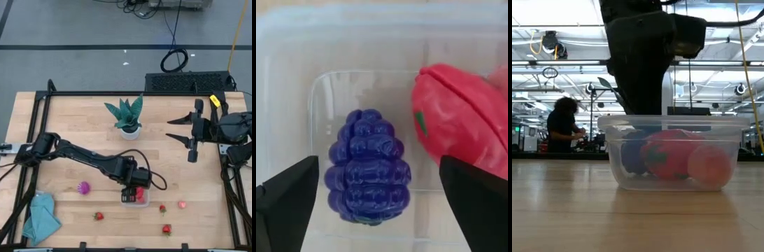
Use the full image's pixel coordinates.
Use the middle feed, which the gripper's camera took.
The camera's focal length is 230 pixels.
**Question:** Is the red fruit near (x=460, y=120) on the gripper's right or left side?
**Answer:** right

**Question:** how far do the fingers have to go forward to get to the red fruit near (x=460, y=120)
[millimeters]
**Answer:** 5

